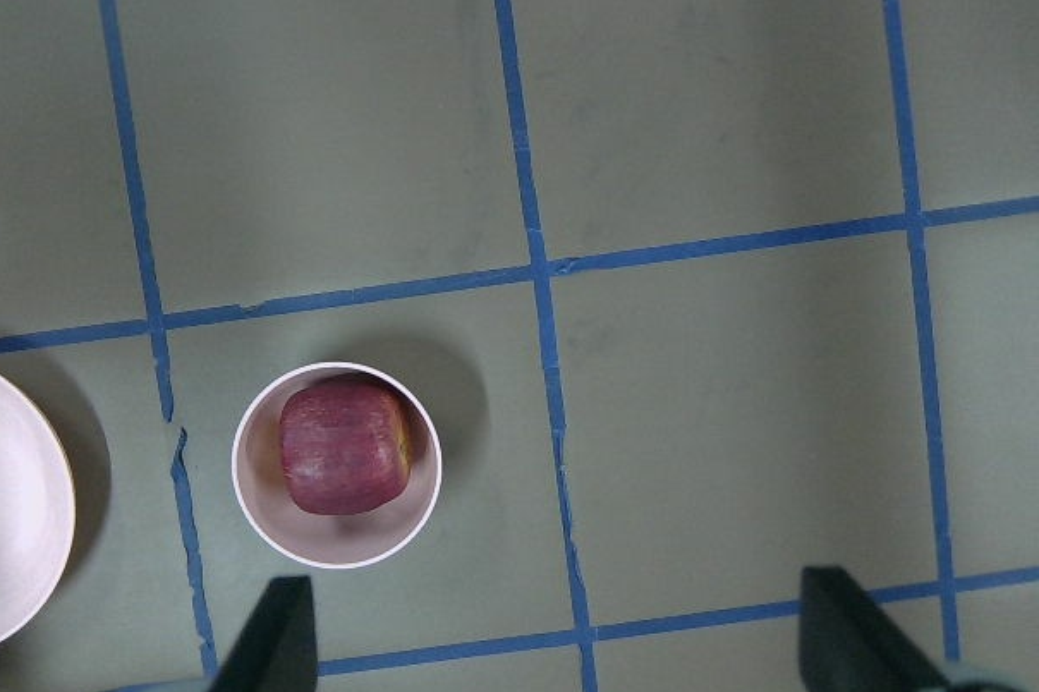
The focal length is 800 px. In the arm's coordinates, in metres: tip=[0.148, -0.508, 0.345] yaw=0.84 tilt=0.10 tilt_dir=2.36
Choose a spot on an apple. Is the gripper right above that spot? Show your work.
Apple: pixel (346, 454)
Spot straight below the gripper: (515, 391)
Error right in the picture ≈ -0.099 m
Error up in the picture ≈ -0.029 m
Picture right, in the arm's axes = (cos(yaw), sin(yaw)) = (cos(0.84), sin(0.84)) = (0.667, 0.745)
Picture up, in the arm's axes = (-sin(yaw), cos(yaw)) = (-0.745, 0.667)
Move = error right · picture right + error up · picture up = -0.099 · (0.667, 0.745) + (-0.029) · (-0.745, 0.667) = (-0.044, -0.093) m
Goal = tip + move = (0.148, -0.508) + (-0.044, -0.093) = (0.104, -0.601) m
Length of the move = √((-0.044)² + (-0.093)²) = 0.103 m
Lined up (within 0.02 m)? 0.103 ≥ 0.02, so no
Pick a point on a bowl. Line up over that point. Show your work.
Bowl: pixel (330, 541)
Spot straight below the gripper: (515, 391)
Error right in the picture ≈ -0.117 m
Error up in the picture ≈ -0.089 m
Picture right, in the arm's axes = (cos(yaw), sin(yaw)) = (cos(0.84), sin(0.84)) = (0.667, 0.745)
Picture up, in the arm's axes = (-sin(yaw), cos(yaw)) = (-0.745, 0.667)
Move = error right · picture right + error up · picture up = -0.117 · (0.667, 0.745) + (-0.089) · (-0.745, 0.667) = (-0.012, -0.147) m
Goal = tip + move = (0.148, -0.508) + (-0.012, -0.147) = (0.136, -0.655) m
Length of the move = √((-0.012)² + (-0.147)²) = 0.147 m
Lined up already (within 0.02 m)? 0.147 ≥ 0.02, so no
